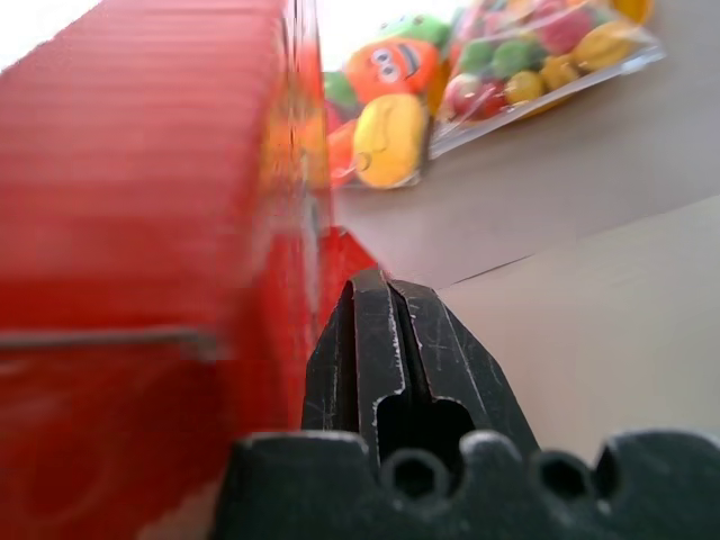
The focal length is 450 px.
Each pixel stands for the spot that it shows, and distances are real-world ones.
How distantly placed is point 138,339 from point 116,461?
1.4cm

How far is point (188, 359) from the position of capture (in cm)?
5.5

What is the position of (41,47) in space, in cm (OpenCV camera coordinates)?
(-7.0, -4.9, 9.8)

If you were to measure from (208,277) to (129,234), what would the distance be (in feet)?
0.048

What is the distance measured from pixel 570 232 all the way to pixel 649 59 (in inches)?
5.19

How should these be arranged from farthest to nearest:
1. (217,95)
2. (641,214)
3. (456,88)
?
(456,88) → (641,214) → (217,95)

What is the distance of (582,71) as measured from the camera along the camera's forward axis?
28.5cm

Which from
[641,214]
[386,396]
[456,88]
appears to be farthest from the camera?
[456,88]

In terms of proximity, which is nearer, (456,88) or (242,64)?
(242,64)

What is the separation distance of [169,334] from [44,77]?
73 mm

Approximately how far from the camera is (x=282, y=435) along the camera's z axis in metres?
0.058

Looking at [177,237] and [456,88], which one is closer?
[177,237]

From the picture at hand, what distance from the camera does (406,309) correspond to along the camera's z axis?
3.14 inches

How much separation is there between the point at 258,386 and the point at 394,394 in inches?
0.82

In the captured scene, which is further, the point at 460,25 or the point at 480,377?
the point at 460,25

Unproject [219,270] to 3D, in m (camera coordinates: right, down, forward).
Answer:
(-0.019, 0.000, 0.063)

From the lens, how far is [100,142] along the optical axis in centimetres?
8.0

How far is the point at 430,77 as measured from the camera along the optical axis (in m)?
0.342

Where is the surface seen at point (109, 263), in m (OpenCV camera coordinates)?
(-0.034, -0.001, 0.061)

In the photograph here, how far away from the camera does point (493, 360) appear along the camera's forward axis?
6.9 cm

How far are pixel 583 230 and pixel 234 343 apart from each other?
0.224m

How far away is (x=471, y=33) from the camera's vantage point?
32.8 centimetres

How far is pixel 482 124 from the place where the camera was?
29.5 cm
